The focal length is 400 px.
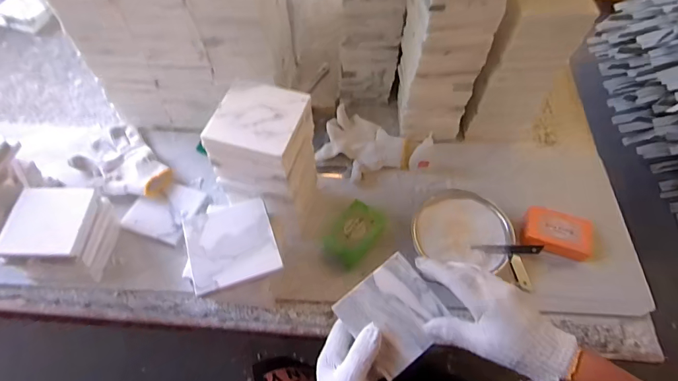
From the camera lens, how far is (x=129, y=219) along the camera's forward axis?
652mm

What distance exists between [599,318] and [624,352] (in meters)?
0.053

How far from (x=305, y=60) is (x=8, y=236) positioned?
0.626 metres

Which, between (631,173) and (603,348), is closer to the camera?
(603,348)

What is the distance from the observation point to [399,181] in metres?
0.695

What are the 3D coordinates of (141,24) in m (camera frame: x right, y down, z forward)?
(-0.287, -0.241, 0.584)

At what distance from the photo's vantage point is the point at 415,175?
0.697 metres

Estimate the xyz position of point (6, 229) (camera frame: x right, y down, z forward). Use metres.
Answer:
(-0.444, 0.053, 0.539)

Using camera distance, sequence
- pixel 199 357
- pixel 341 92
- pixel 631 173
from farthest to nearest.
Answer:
pixel 631 173 > pixel 199 357 > pixel 341 92

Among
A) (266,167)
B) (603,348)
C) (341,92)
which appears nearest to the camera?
(266,167)

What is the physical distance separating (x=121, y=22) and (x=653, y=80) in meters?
1.972

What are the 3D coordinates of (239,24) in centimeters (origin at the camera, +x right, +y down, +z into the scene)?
(-14.7, -24.6, 59.3)

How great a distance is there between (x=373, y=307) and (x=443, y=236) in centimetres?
20.5

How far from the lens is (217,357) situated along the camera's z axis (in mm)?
1295

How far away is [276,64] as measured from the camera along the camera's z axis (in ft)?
2.197

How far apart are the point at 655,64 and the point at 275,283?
1.885 metres

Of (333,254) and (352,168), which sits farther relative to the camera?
(352,168)

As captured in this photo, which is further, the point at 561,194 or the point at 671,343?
the point at 671,343

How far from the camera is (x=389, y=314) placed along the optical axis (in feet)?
1.464

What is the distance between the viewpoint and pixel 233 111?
1.586 feet

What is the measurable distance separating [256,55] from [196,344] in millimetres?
1051

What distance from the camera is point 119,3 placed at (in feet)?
1.837

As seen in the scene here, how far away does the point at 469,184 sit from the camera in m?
0.698
